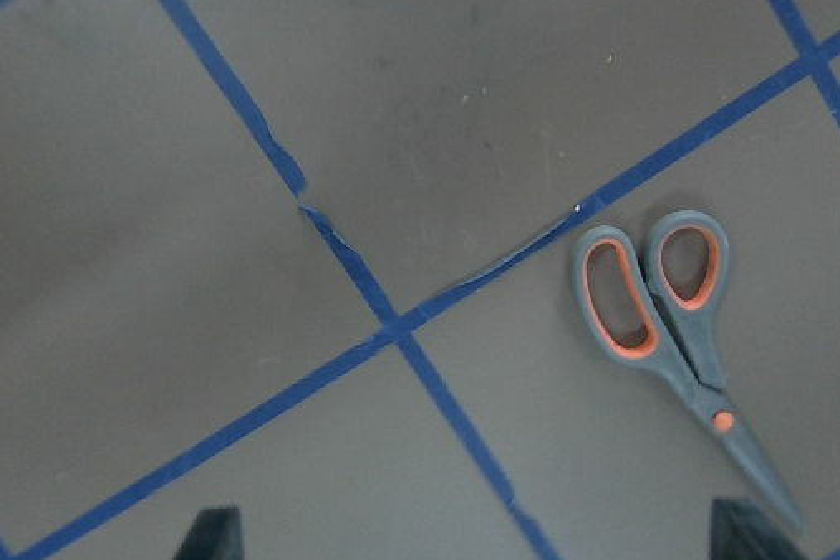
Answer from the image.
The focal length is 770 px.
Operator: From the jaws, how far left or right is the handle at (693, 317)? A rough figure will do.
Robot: 12 centimetres to the right
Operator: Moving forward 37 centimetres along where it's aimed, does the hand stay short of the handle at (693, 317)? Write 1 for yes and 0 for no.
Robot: 0
